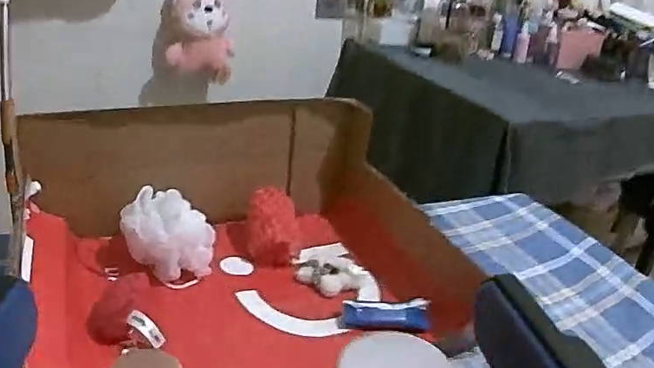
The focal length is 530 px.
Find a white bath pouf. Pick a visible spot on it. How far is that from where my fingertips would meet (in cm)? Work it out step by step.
Where the fingertips would meet: at (252, 266), depth ~ 13.1 cm
White bath pouf: at (167, 229), depth ~ 45.5 cm
Ahead = object depth - fingertip depth = 45.5 - 13.1 = 32.4 cm
Right of the fingertips ~ -7.5 cm
Down from the fingertips ~ 5.4 cm
Total distance = sqrt(ahead**2 + right**2 + down**2) = sqrt(32.4**2 + (-7.5)**2 + 5.4**2) = 33.7 cm
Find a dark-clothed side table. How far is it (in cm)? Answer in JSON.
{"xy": [513, 116], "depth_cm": 92.3}
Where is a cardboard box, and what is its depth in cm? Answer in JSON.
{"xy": [390, 210], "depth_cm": 52.0}
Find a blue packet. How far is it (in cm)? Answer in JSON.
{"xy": [380, 313], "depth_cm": 42.7}
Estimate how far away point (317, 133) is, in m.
0.577
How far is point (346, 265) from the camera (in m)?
0.505
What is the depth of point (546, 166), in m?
0.953
